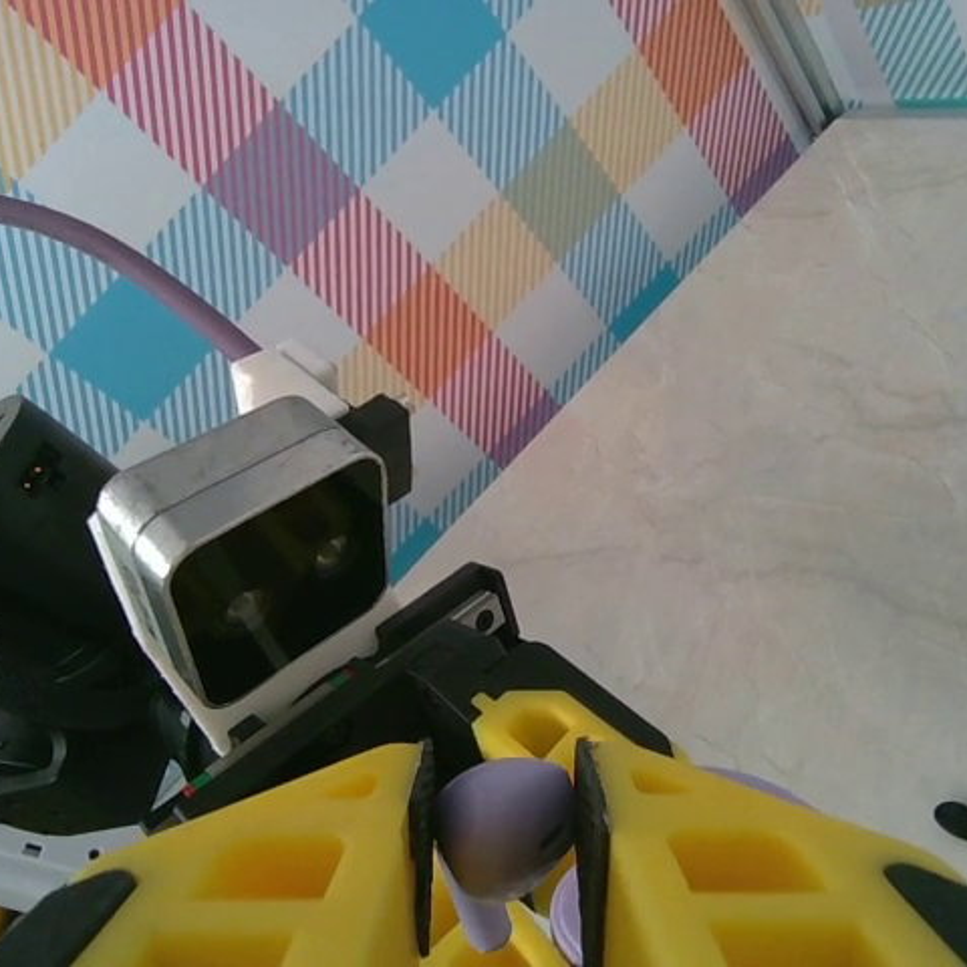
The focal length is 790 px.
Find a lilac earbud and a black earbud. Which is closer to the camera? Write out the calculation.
Lilac earbud: at (504, 816), depth ≈ 8.3 cm
Black earbud: at (955, 816), depth ≈ 33.3 cm
Comparison: 8.3 < 33.3
Closer to the camera: lilac earbud
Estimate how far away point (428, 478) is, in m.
0.774
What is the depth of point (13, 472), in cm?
18.6
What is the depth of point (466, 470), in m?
0.788
